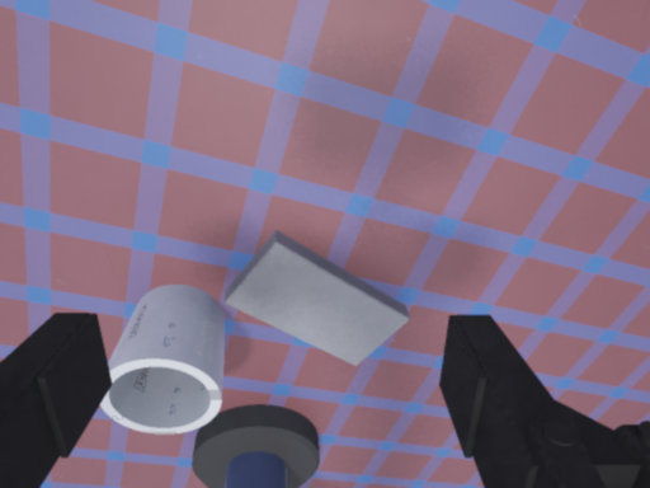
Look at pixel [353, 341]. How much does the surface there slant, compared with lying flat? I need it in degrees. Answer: approx. 0°
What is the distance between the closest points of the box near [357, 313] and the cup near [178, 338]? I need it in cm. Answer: approx. 0.9 centimeters
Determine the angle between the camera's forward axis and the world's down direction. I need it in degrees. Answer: approx. 35°
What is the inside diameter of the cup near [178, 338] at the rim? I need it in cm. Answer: approx. 4.6 centimeters
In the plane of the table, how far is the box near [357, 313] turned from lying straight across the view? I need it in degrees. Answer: approx. 38°
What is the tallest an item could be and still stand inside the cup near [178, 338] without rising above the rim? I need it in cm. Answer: approx. 5.3 centimeters
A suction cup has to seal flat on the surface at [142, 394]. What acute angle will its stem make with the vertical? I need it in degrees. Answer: approx. 87°
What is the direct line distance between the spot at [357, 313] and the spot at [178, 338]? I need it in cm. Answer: approx. 9.6 centimeters
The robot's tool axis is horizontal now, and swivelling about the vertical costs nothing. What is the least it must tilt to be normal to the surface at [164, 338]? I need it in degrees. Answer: approx. 3°
